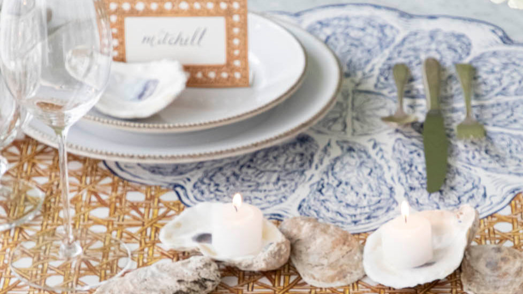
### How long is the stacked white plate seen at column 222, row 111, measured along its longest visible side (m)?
0.27

